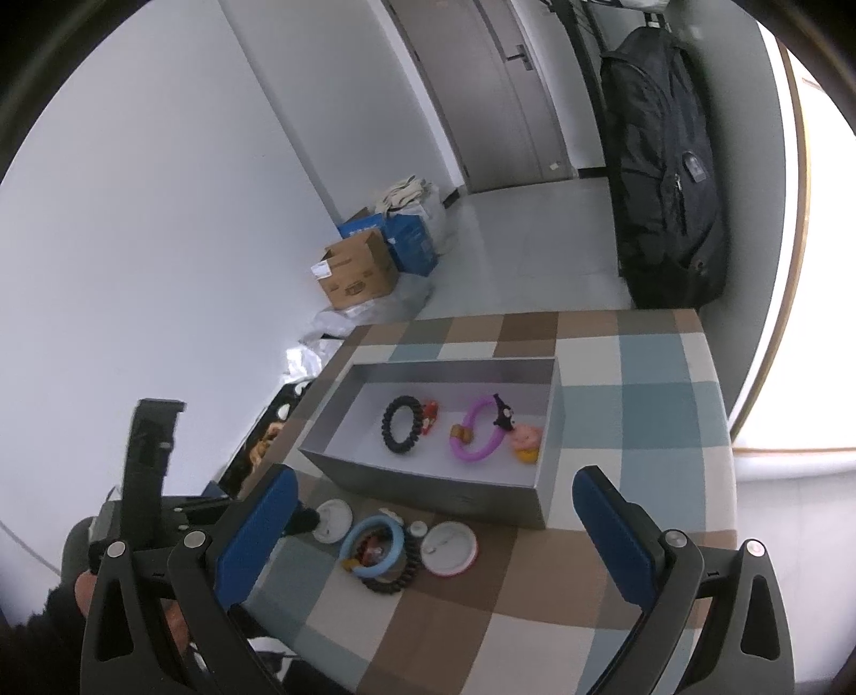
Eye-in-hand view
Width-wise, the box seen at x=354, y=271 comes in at 29.1 centimetres.
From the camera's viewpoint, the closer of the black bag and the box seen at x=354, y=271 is the black bag.
